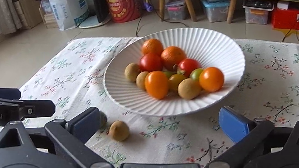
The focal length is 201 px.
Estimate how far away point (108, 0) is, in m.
1.39
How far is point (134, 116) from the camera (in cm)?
27.3
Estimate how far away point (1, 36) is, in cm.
182.1
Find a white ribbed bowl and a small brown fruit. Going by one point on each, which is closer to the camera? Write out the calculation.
White ribbed bowl: pixel (218, 46), depth ~ 32.3 cm
Small brown fruit: pixel (119, 130), depth ~ 23.6 cm
Compare the depths: 23.6 < 32.3
Closer: small brown fruit
